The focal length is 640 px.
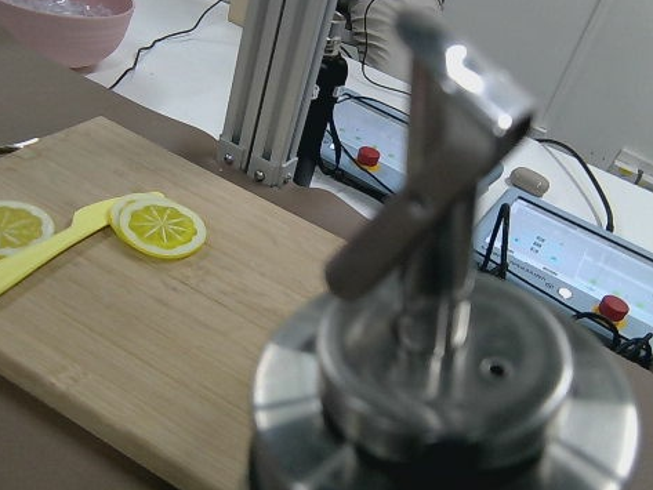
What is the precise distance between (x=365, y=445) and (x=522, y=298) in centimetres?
5.5

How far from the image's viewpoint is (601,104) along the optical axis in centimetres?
217.9

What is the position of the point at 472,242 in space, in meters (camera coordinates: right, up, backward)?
(0.030, 0.001, -0.131)

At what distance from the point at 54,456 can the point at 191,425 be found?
6.5 centimetres

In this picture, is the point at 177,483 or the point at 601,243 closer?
the point at 177,483

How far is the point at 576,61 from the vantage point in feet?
7.076

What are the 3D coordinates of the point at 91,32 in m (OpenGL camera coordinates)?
(-0.300, 0.272, -0.818)

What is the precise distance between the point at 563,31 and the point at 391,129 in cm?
150.1

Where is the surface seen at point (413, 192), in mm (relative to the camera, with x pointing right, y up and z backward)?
(16, 10, -118)

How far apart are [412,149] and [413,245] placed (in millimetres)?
18

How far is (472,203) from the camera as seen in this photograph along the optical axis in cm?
11.9

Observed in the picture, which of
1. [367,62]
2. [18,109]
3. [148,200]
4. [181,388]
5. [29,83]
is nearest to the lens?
[181,388]

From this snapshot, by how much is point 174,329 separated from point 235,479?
103 mm

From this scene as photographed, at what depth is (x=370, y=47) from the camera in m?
1.437

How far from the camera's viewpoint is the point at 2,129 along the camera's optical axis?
53.2 centimetres

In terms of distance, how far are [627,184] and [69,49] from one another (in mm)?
899

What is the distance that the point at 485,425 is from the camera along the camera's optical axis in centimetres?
12.7

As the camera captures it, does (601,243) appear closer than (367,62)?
Yes

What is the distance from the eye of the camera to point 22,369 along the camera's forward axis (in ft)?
1.102

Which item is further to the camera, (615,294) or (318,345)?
(615,294)

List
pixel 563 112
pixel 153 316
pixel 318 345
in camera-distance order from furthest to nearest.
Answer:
pixel 563 112
pixel 153 316
pixel 318 345

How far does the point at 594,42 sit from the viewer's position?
82.83 inches

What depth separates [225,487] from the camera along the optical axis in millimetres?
310
